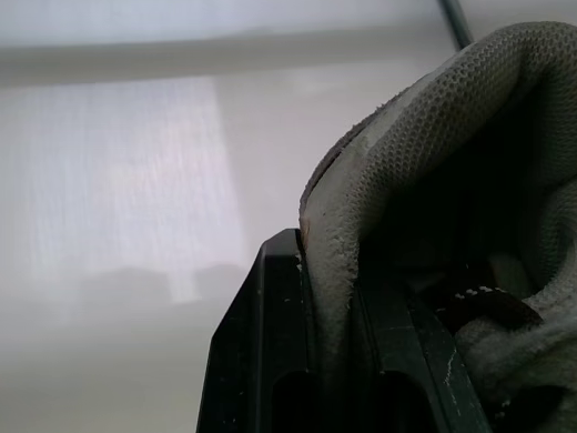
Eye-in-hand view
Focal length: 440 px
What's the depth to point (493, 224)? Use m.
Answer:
0.094m
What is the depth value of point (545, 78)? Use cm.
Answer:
7.3cm
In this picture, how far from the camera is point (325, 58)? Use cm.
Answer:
77.8cm
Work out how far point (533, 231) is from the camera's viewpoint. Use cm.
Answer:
8.8cm
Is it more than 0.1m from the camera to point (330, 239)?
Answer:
nope
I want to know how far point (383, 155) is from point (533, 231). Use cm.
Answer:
3.9cm
